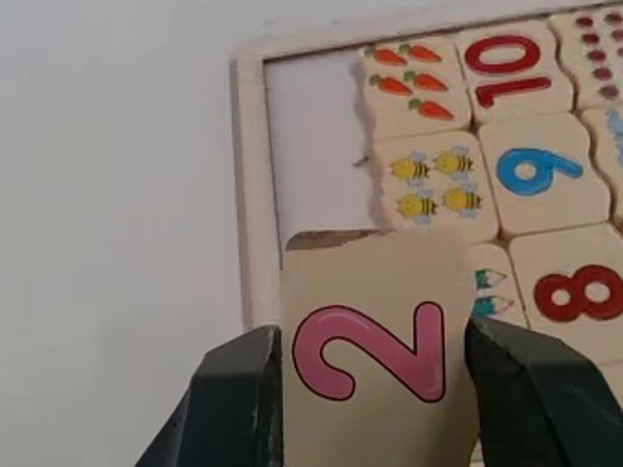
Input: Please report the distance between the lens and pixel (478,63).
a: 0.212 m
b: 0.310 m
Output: a
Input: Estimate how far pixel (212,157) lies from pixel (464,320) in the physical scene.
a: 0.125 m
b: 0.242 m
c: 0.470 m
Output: a
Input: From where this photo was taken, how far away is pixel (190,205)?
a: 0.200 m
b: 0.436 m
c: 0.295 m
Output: a
